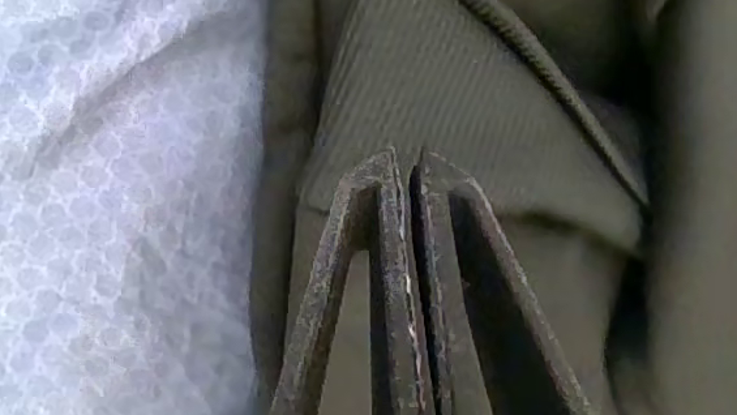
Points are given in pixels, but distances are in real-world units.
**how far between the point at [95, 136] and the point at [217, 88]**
37 mm

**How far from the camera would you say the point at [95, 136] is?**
229 mm

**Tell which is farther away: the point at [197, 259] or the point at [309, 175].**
the point at [197, 259]

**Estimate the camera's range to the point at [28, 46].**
217 mm

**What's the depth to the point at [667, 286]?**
256 mm

